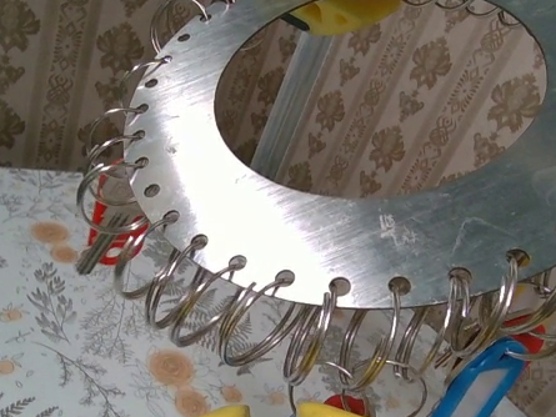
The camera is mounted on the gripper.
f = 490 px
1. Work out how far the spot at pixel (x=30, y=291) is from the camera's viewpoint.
43.2 cm.
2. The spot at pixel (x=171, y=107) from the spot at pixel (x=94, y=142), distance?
65.9 cm.
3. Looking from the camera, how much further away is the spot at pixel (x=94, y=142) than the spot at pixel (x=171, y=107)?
60.5 cm.
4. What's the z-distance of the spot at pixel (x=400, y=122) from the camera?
75.4 cm.
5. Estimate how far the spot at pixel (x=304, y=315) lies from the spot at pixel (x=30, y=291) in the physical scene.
40.9 cm.
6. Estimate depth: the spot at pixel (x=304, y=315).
9.8 cm.
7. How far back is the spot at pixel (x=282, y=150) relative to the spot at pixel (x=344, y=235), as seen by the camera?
83.2 cm.
